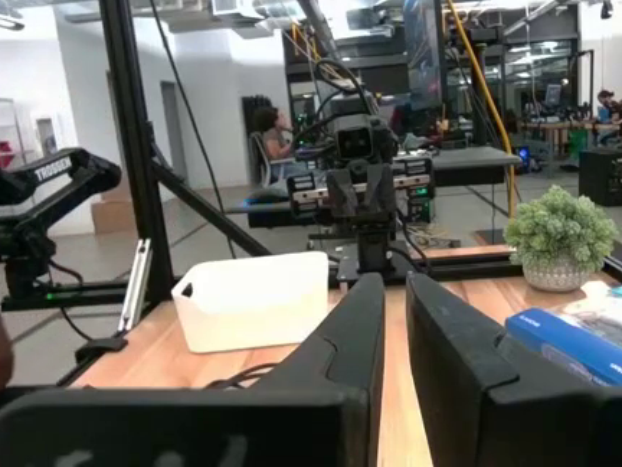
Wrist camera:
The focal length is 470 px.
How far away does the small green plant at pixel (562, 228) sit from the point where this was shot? About 61.9 cm
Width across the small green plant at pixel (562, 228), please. About 13.2 cm
